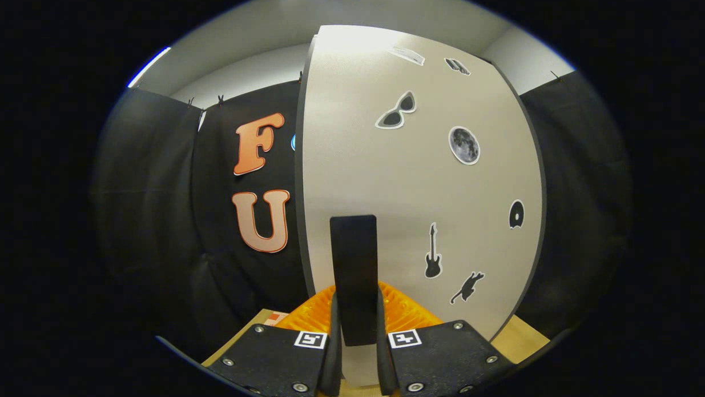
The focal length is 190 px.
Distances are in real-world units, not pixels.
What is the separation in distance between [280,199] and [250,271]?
43.8 cm

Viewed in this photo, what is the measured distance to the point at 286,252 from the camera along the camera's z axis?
2.396ft

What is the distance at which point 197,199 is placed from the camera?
0.761 metres

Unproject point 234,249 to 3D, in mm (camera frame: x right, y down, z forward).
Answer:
(-578, 276, 749)

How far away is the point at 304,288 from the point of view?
72.1 cm

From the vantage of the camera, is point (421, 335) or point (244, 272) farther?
point (244, 272)

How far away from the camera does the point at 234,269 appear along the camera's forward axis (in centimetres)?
74.2

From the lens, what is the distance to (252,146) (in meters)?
0.776

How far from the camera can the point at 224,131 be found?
0.798 meters

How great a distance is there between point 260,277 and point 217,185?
22.34 inches

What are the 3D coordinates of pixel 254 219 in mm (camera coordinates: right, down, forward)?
(-434, 100, 748)

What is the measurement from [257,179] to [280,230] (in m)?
0.283

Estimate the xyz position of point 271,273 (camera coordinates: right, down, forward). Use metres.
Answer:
(-0.375, 0.392, 0.737)

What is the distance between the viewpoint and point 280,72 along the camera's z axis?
0.850 metres

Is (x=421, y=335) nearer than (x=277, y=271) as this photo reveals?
Yes

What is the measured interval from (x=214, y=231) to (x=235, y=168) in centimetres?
38.2

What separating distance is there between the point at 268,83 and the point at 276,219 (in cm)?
92.8

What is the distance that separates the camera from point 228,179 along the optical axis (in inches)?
30.38

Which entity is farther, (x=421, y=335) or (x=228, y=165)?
(x=228, y=165)

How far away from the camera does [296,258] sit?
725 millimetres

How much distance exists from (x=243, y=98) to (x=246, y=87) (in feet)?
0.493
